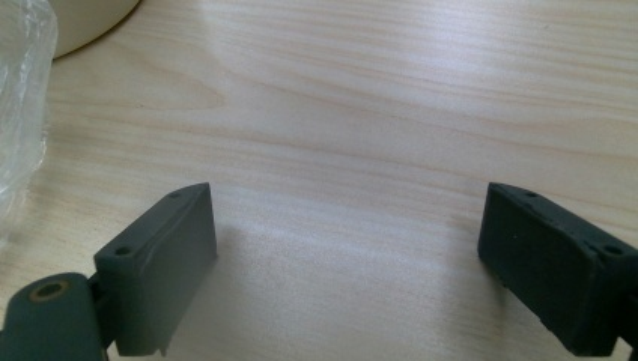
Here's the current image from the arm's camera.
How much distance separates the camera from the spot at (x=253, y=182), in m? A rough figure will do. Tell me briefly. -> The range from the camera to the spot at (x=253, y=182) is 0.13 metres.
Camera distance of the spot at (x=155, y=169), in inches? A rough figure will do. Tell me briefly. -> The spot at (x=155, y=169) appears at a camera distance of 5 inches.
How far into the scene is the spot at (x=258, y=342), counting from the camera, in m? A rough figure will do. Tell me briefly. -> The spot at (x=258, y=342) appears at a camera distance of 0.10 metres.
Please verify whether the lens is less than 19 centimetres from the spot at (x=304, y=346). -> Yes
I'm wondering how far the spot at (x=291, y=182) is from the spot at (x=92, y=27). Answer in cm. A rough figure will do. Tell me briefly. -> The distance from the spot at (x=92, y=27) to the spot at (x=291, y=182) is 14 centimetres.
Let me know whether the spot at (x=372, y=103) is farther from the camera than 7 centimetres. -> Yes
